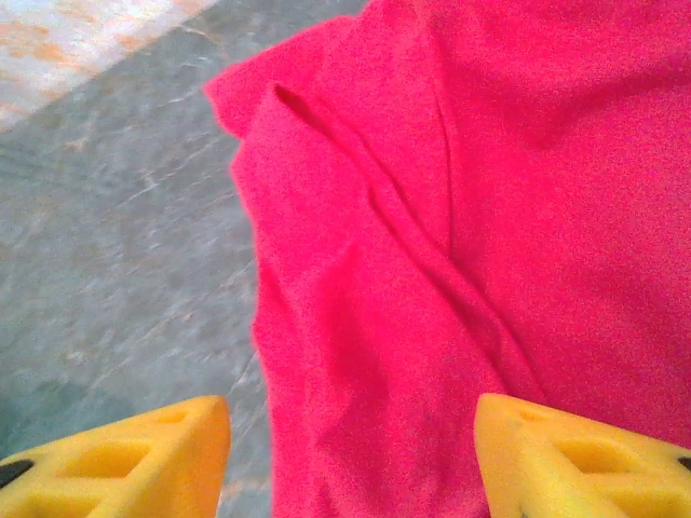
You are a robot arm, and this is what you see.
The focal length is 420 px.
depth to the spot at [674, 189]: 10.7 cm.
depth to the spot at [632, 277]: 11.0 cm.
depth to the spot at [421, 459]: 13.2 cm.
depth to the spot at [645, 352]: 10.7 cm.
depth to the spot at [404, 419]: 13.7 cm.
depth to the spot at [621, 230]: 11.2 cm.
